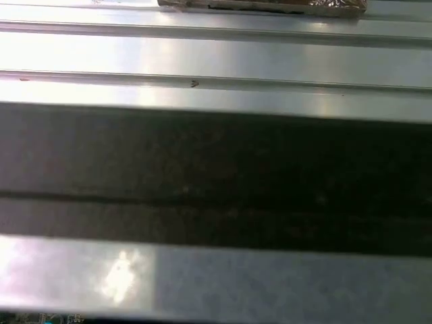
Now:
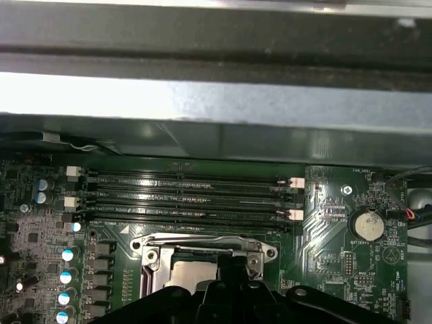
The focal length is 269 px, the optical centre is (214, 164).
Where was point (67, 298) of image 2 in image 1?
out of view
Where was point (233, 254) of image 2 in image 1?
hidden
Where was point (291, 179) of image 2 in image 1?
hidden
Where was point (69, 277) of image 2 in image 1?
out of view
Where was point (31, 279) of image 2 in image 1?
out of view
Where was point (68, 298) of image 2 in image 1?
out of view
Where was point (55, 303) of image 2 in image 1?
out of view
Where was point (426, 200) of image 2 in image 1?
out of view
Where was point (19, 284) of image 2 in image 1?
out of view
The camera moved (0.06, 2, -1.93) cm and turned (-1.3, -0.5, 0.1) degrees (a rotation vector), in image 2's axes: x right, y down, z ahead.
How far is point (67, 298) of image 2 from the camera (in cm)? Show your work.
Match in image 1: out of view, so can't triangulate
Estimated depth ≈ 17.7 cm
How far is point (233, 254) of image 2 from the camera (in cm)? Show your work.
Match in image 1: hidden, so can't triangulate
Estimated depth ≈ 17.9 cm
